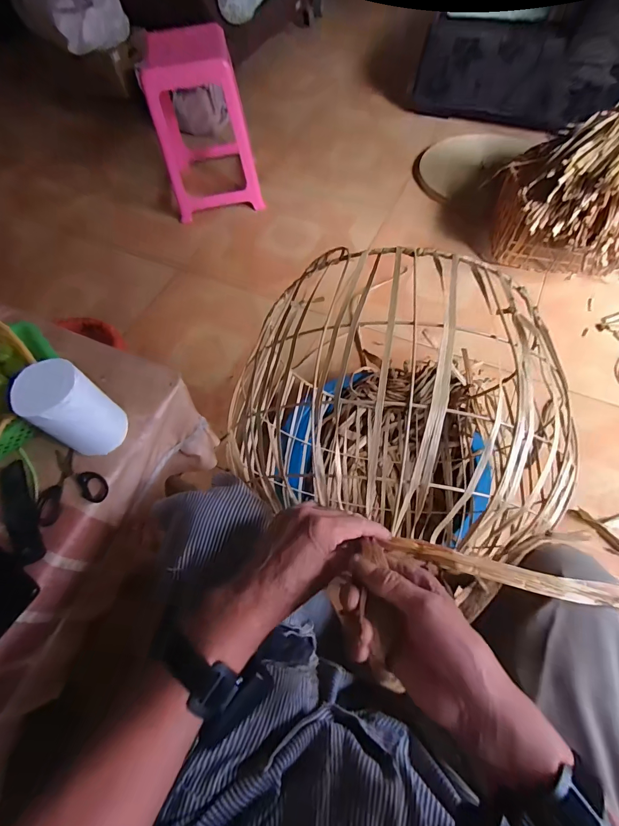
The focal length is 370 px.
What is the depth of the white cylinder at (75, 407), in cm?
49.4
